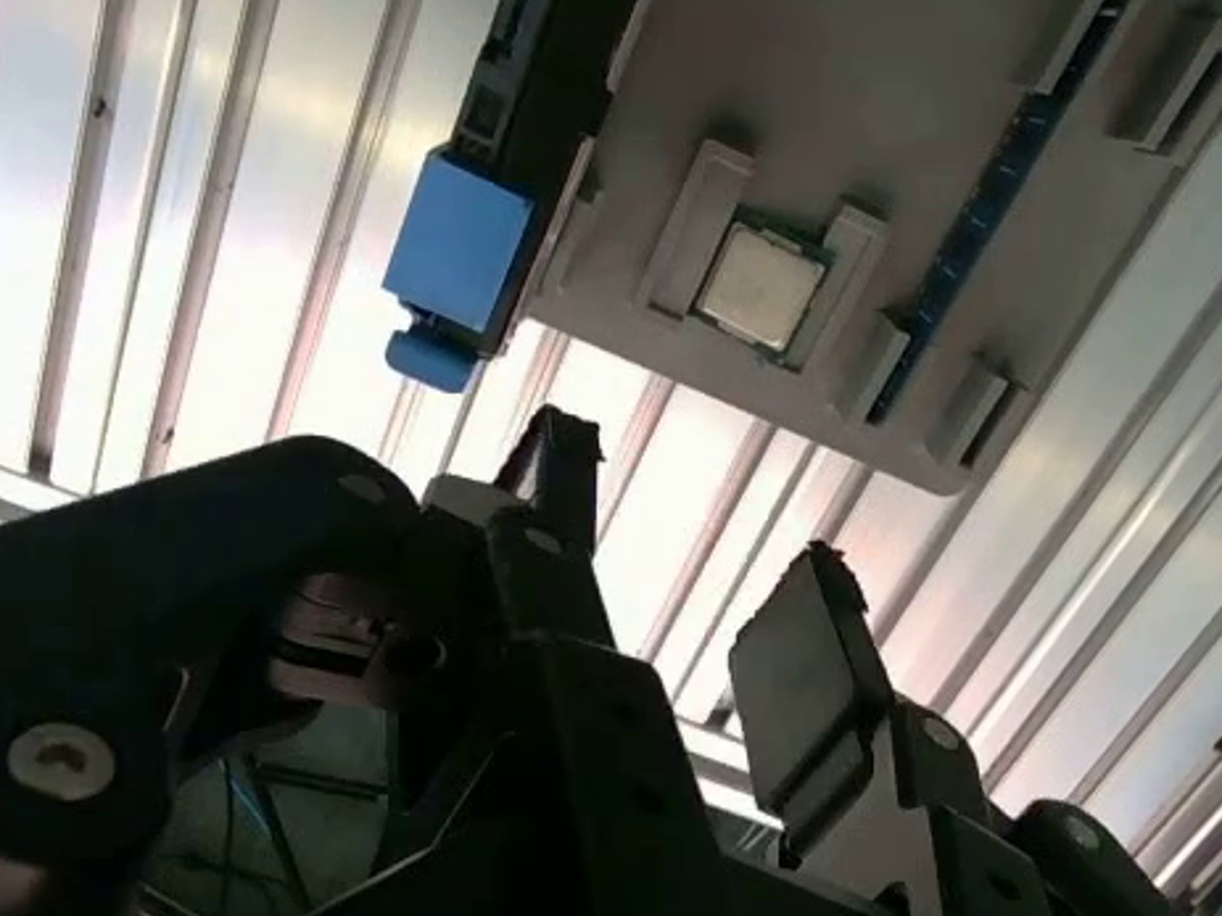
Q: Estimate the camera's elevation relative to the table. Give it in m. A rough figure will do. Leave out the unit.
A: 0.36
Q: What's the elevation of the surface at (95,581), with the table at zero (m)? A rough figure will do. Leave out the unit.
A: 0.29
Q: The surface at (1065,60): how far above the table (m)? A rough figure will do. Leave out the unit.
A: 0.03
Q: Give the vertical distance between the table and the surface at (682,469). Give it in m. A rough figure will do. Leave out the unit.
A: 0.00
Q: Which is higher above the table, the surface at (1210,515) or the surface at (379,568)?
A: surface at (379,568)
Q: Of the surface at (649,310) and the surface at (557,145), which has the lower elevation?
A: surface at (649,310)
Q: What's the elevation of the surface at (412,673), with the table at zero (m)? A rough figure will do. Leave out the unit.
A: 0.27
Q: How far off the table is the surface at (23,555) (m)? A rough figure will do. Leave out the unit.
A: 0.29
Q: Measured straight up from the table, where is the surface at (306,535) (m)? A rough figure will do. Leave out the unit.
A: 0.27
